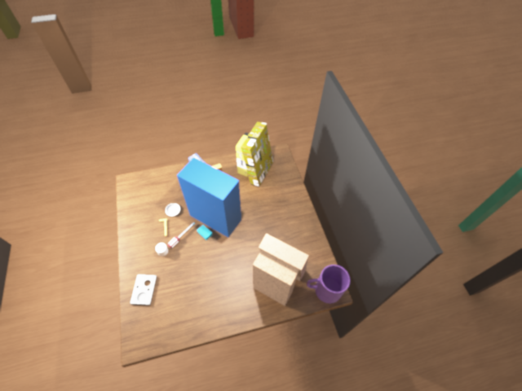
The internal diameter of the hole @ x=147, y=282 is 23 mm.
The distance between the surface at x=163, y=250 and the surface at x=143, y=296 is 164 mm.
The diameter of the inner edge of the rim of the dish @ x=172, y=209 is 52 mm.
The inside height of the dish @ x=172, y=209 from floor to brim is 7 mm.
